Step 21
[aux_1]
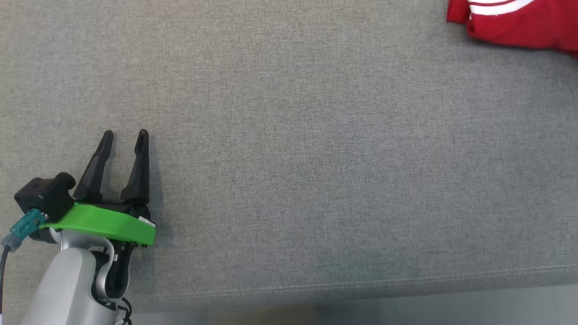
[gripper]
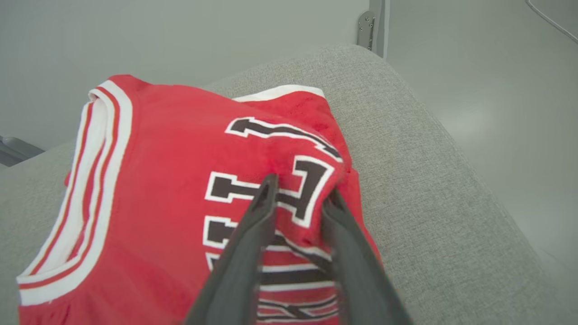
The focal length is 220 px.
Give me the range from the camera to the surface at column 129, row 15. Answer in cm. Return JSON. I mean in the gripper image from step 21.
{"estimate_cm": 35.1}
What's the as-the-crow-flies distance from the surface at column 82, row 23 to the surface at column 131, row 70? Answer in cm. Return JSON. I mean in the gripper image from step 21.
{"estimate_cm": 9.6}
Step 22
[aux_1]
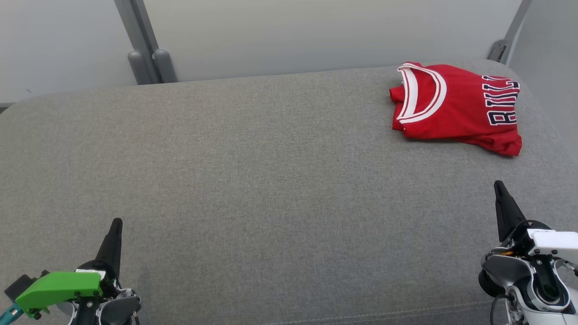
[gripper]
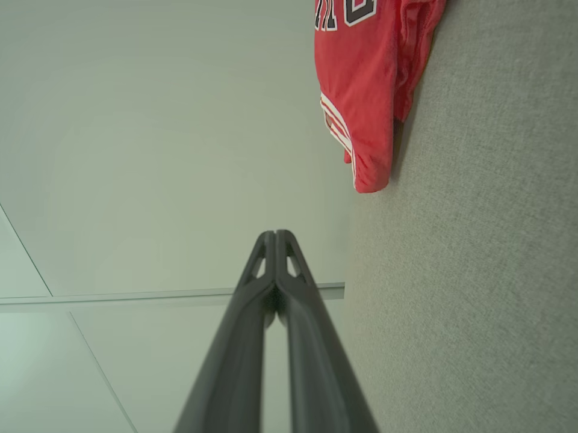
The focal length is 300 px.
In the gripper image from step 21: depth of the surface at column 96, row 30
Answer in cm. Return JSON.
{"estimate_cm": 35.6}
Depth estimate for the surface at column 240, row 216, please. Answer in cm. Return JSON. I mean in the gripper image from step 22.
{"estimate_cm": 75.5}
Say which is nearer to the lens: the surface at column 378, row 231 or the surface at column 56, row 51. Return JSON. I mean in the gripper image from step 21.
{"estimate": "surface at column 378, row 231"}
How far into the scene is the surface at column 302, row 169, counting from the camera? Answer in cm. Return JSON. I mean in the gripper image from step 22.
{"estimate_cm": 71.3}
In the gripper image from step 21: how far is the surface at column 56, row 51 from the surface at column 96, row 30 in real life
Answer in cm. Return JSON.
{"estimate_cm": 9.1}
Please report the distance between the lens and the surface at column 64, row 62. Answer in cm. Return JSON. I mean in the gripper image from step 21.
{"estimate_cm": 38.6}
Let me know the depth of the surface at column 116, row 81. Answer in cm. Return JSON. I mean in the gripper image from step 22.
{"estimate_cm": 56.6}
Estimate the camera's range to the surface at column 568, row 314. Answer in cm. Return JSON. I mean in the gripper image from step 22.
{"estimate_cm": 11.9}
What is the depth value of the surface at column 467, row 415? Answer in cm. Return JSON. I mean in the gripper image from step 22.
{"estimate_cm": 18.2}
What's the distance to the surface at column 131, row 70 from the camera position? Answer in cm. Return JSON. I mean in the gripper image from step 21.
{"estimate_cm": 42.1}
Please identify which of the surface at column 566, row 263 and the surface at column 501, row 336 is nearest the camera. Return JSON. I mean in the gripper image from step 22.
{"estimate": "surface at column 566, row 263"}
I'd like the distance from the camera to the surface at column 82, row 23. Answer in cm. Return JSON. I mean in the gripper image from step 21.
{"estimate_cm": 34.5}
